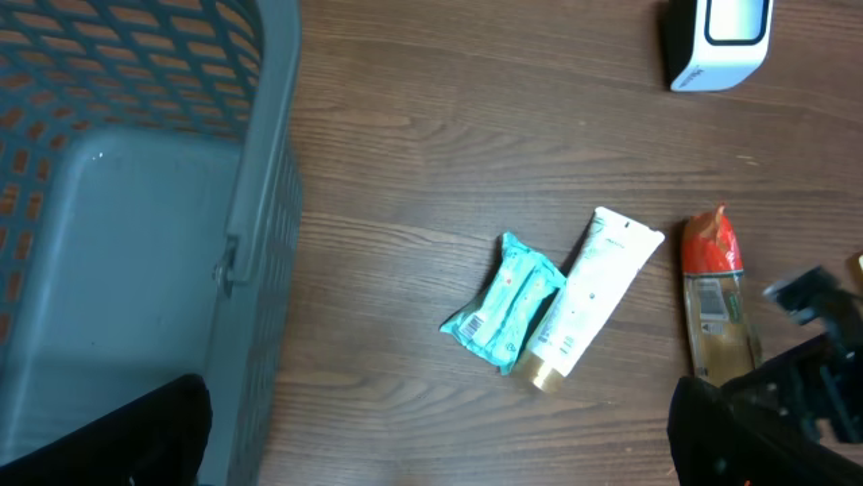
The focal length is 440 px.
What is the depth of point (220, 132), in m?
0.433
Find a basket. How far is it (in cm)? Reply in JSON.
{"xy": [151, 196], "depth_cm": 44.9}
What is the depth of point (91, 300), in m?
0.430
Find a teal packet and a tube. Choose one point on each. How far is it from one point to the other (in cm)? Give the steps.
Teal packet: at (487, 326), depth ≈ 44.3 cm
Tube: at (622, 242), depth ≈ 46.3 cm
Gap across the image ≈ 16.8 cm
Depth gap = 46.3 - 44.3 = 2.0 cm
Straight-line distance = √(gap across the image² + depth gap²) = √(16.8² + 2.0²) = 16.9 cm
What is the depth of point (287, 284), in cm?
43.4
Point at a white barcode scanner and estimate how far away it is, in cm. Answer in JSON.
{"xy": [715, 29], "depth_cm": 46.8}
